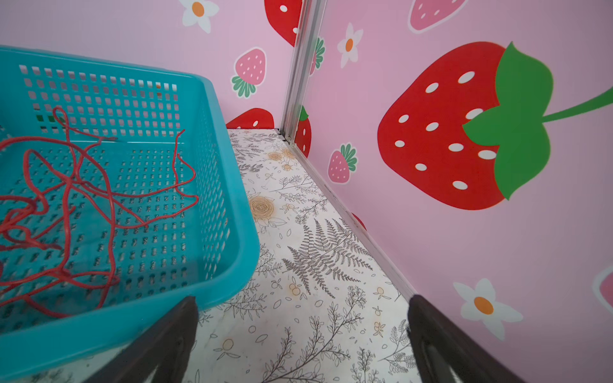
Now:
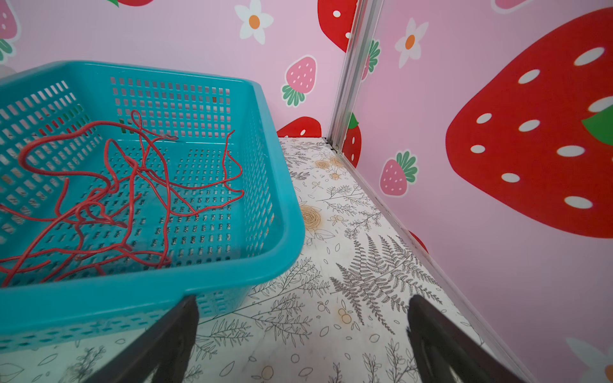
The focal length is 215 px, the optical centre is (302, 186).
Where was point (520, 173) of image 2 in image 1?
[426, 164]
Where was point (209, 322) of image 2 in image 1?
hidden
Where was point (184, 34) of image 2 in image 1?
[116, 16]
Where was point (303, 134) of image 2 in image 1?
[255, 125]
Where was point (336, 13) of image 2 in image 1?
[283, 8]
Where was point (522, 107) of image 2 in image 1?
[427, 111]
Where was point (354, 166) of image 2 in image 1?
[306, 156]
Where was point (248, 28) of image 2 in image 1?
[192, 15]
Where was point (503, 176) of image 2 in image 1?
[416, 166]
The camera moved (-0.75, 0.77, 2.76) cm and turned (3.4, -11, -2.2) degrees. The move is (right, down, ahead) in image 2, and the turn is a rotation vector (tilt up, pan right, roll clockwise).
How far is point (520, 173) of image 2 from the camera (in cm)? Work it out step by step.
Match in image 1: (426, 164)
Lens distortion: small
Corrected for the turn = (426, 164) rotated by (-3.4, 11, 2.2) degrees = (489, 181)
Parallax in x = 489 − 520 = -31 px
Pixels from centre = 489 − 302 = 187 px
Depth = (focal length × move right − pixels from centre × move ahead) / parallax = (215 × (-0.75) − 187 × 2.76) / (-31) = (-161.25 − 516.12) / (-31) = -677.37 / (-31) = 21.9 cm
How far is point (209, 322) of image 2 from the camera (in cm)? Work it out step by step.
Match in image 1: hidden, so can't triangulate
Depth ≈ 17.5 cm
